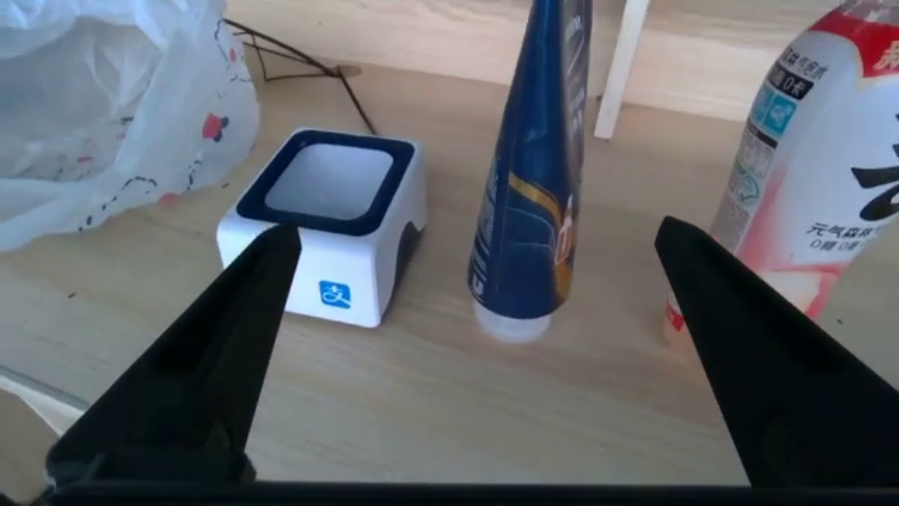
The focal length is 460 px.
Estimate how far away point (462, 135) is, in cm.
47.4
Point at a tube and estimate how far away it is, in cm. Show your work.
Pixel: (533, 169)
Edges: (491, 164), (581, 175)
Size in pixels = √((581 − 491)² + (175 − 164)²) = 91 px
Actual size ≈ 3.8 cm
Distance from the camera = focal length × actual size ÷ size in pixels = 460 × 3.8 ÷ 91 = 19.2 cm
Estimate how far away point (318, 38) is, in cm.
63.7
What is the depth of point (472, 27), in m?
0.556
